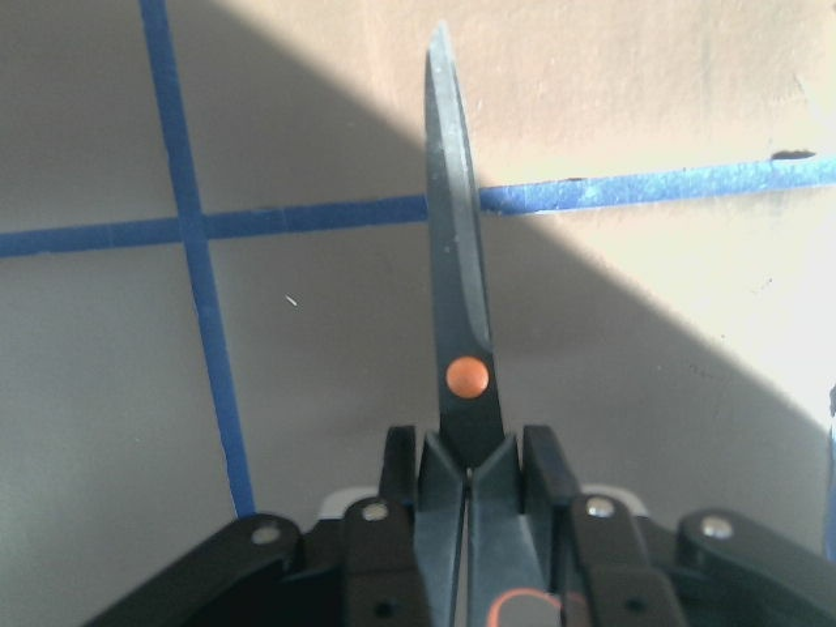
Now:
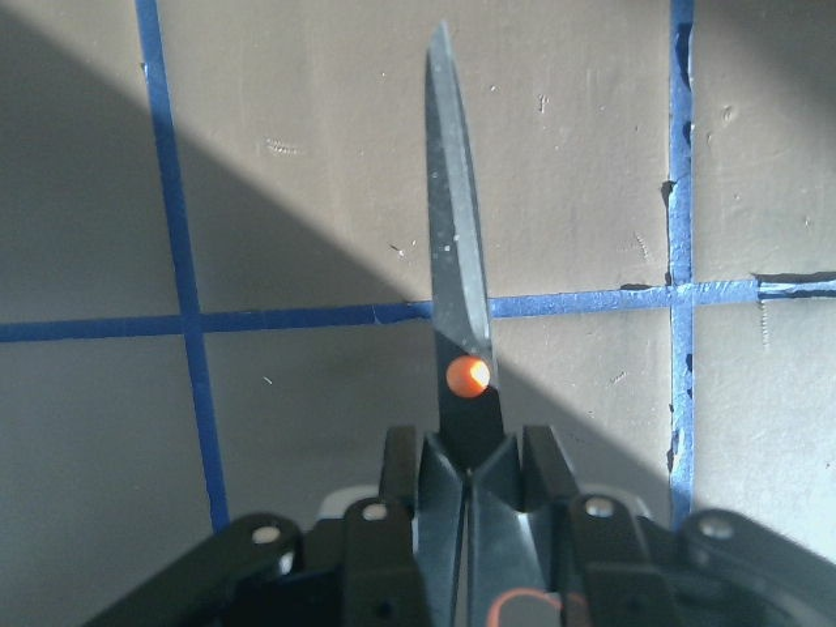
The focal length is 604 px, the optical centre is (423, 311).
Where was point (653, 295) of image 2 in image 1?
[819, 167]
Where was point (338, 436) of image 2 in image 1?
[383, 372]
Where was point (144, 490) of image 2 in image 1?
[146, 442]
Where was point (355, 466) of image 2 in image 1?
[406, 411]
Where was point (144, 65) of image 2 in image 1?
out of view
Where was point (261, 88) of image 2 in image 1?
out of view
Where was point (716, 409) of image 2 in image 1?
out of view
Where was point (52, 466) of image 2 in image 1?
[37, 413]
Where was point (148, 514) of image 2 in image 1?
[152, 471]
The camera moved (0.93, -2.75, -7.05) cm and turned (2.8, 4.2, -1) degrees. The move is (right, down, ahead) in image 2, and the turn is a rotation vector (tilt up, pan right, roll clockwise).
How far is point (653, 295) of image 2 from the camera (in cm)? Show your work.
Match in image 1: (819, 167)
Lens distortion: small
Without the rotation = (819, 167) rotated by (-2.8, -4.2, 1) degrees = (757, 210)
Disparity in x = 757 − 653 = 104 px
Pixels from centre = 757 − 423 = 334 px
Depth = (focal length × move right − pixels from centre × move ahead) / disparity = (604 × 0.93 − 334 × (-7.05)) / 104 = (561.72 − (-2354.7)) / 104 = 2916.42 / 104 = 28.0 cm
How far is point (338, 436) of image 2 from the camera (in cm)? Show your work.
Match in image 1: (383, 372)
Lens distortion: small
Without the rotation = (383, 372) rotated by (-2.8, -4.2, 1) degrees = (337, 401)
Disparity in y = 401 − 436 = -35 px
Pixels from centre = 401 − 311 = 90 px
Depth = (focal length × move down − pixels from centre × move ahead) / disparity = (604 × (-2.75) − 90 × (-7.05)) / (-35) = (-1661 − (-634.5)) / (-35) = -1026.5 / (-35) = 29.3 cm
